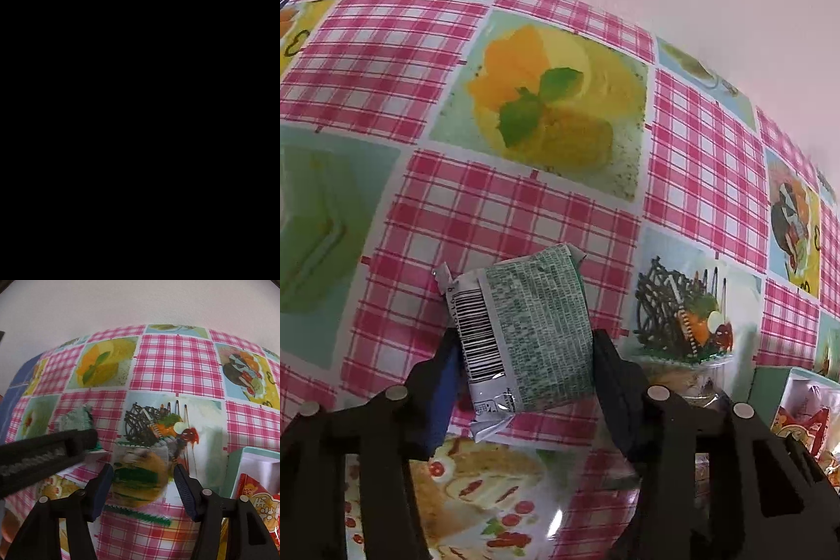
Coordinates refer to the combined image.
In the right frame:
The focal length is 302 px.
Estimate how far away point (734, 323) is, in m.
0.158
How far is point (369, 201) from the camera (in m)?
0.128
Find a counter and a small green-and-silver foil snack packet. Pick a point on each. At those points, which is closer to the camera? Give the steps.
Counter: at (515, 201), depth ≈ 14.2 cm
Small green-and-silver foil snack packet: at (531, 333), depth ≈ 10.6 cm
Compare the depths: 10.6 < 14.2
Closer to the camera: small green-and-silver foil snack packet
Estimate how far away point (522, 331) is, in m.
0.105
